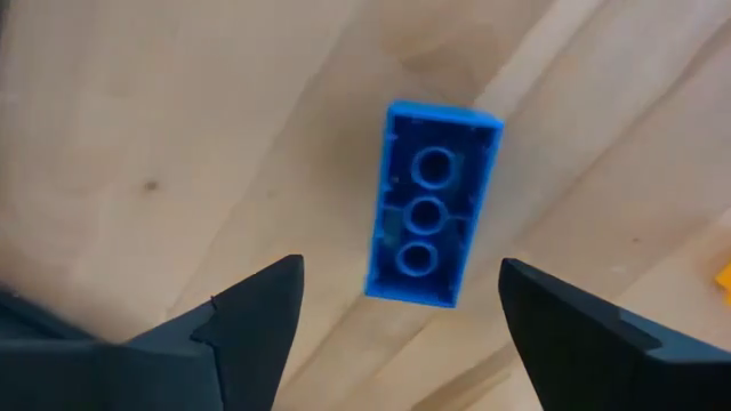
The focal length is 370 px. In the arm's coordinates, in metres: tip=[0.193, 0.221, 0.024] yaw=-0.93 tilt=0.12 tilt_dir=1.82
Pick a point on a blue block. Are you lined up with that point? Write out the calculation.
Blue block: pixel (432, 206)
Where the gripper would land: (404, 253)
Gap right in the image ≈ 0.009 m
Gap up in the image ≈ 0.016 m
Image right, in the arm's axes = (cos(yaw), sin(yaw)) = (cos(-0.93), sin(-0.93)) = (0.598, -0.802)
Image up, in the arm's axes = (-sin(yaw), cos(yaw)) = (0.802, 0.598)
Move = gap right × image right + gap up × image up = 0.009 × (0.598, -0.802) + 0.016 × (0.802, 0.598) = (0.018, 0.002) m
New position = tip + move = (0.193, 0.221) + (0.018, 0.002) = (0.211, 0.223) m
Distance to move = √(0.018² + 0.002²) = 0.018 m
Lined up (within 0.02 m)? 0.018 < 0.02, so yes
